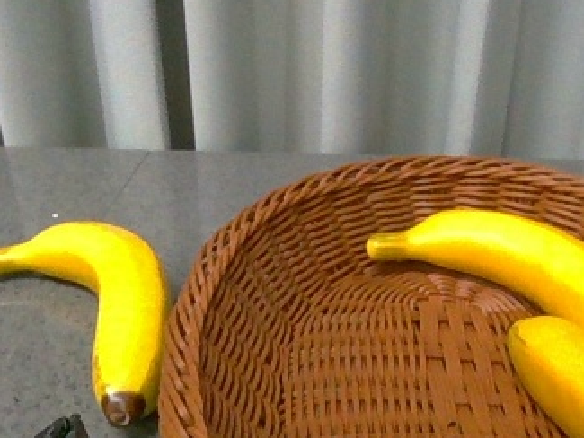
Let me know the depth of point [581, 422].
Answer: 0.278 meters.
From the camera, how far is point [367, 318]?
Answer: 0.384 meters.
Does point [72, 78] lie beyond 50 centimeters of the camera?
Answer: Yes.
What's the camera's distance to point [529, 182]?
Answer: 0.423 meters.
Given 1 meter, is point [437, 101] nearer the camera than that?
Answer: Yes.
